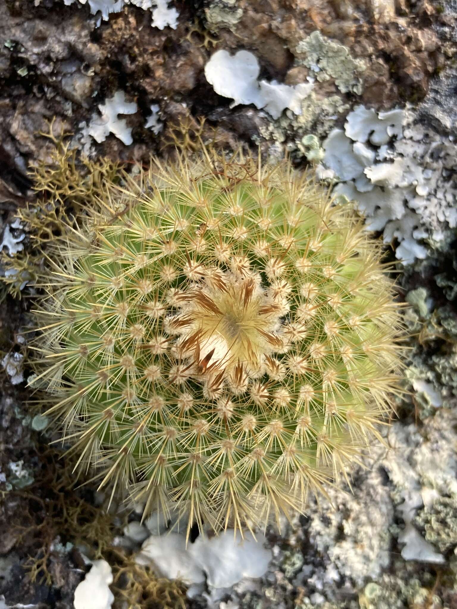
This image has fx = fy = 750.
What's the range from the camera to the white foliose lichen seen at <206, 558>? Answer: around 17.9 centimeters
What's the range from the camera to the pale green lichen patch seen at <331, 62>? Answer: around 17.5 centimeters
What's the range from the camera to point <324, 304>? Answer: around 14.7 centimeters
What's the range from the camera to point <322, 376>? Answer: around 14.5 centimeters
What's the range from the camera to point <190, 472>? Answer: around 14.9 centimeters
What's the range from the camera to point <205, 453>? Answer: around 14.5 centimeters
